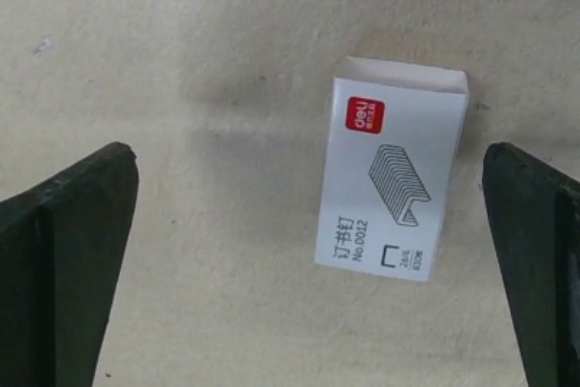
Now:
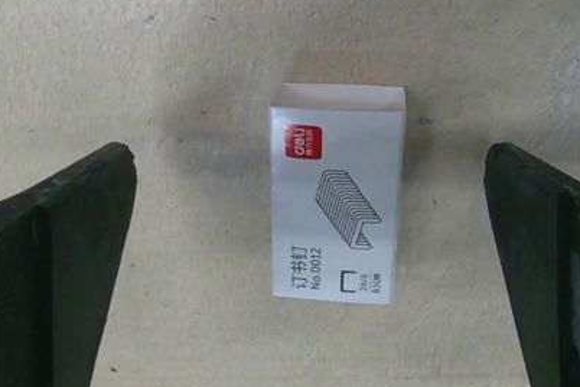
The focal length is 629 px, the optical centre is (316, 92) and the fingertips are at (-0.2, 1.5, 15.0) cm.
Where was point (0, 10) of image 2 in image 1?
out of view
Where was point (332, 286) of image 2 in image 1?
[373, 259]
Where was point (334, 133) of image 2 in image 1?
[395, 109]
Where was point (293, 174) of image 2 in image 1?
[350, 145]
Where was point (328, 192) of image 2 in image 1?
[382, 167]
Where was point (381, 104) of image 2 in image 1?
[444, 85]
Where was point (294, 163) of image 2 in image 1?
[352, 136]
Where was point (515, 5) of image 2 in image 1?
out of view
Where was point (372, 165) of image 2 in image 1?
[429, 144]
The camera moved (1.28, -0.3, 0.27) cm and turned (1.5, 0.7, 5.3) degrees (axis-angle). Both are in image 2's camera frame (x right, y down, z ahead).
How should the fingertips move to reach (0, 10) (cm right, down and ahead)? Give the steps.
In image 1: out of view, so can't triangulate
Estimated depth ≈ 15.5 cm
Right of the camera = (x − centre x) × depth / focal length = (0 − 316) × 15.5 / 629 = -7.8 cm
Down from the camera = (y − centre y) × depth / focal length = (10 − 92) × 15.5 / 629 = -2.0 cm
From the fingertips = (right, down, depth) − fingertips = (-7.8, -2.0, 15.5) − (-0.2, 1.5, 15.0) = (-7.6, -3.5, 0.5) cm
Would the fingertips close on that exact spot? no
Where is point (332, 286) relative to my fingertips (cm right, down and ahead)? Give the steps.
In image 1: (373, 259)
Lens distortion: small
Without the rotation = (373, 259) rotated by (-1.5, -0.7, -5.3) degrees = (382, 271)
Parallax in x = 382 − 332 = 50 px
Pixels from centre = 382 − 316 = 66 px
Depth = (focal length × move right − pixels from centre × move ahead) / parallax = (629 × 1.28 − 66 × 0.27) / 50 = (805.12 − 17.82) / 50 = 787.3 / 50 = 15.7 cm
Right of the camera = (x − centre x) × depth / focal length = (332 − 316) × 15.7 / 629 = 0.4 cm
Down from the camera = (y − centre y) × depth / focal length = (286 − 92) × 15.7 / 629 = 4.8 cm
From the fingertips = (right, down, depth) − fingertips = (0.4, 4.8, 15.7) − (-0.2, 1.5, 15.0) = (0.6, 3.3, 0.7) cm
Would the fingertips close on that exact spot? no
